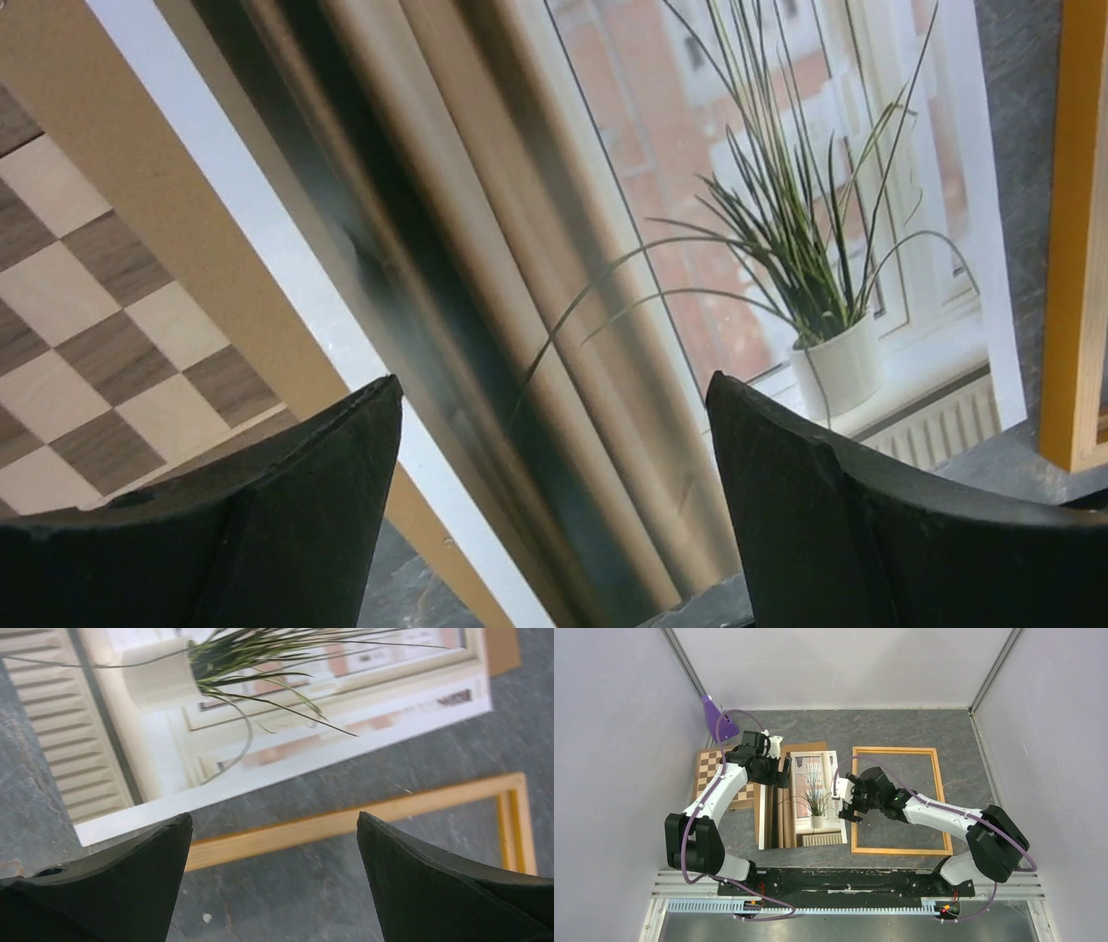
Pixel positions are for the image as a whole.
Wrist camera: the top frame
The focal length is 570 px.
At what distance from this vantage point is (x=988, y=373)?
0.299 meters

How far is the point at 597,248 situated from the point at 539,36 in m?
0.080

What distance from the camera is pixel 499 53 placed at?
0.650 ft

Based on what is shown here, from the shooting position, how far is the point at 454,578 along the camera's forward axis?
0.877ft

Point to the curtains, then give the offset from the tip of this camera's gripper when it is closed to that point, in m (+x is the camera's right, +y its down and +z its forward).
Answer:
(522, 289), offset (-0.015, -0.029, 0.078)

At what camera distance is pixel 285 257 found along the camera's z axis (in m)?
0.206

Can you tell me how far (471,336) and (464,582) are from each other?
126mm

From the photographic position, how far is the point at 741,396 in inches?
4.90

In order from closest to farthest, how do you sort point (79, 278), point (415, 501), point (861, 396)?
point (79, 278), point (415, 501), point (861, 396)

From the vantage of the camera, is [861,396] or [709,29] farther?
[861,396]

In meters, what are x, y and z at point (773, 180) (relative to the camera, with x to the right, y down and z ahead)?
(0.088, -0.057, 0.236)

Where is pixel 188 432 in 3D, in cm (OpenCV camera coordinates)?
(-15.1, 4.7, 22.6)

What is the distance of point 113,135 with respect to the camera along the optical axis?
0.184 metres

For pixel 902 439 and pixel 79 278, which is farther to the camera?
pixel 902 439

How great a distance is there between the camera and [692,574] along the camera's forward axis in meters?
0.301

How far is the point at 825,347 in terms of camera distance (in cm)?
27.0

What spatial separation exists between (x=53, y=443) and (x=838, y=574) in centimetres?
27.7

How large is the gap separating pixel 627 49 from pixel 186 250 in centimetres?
17.4
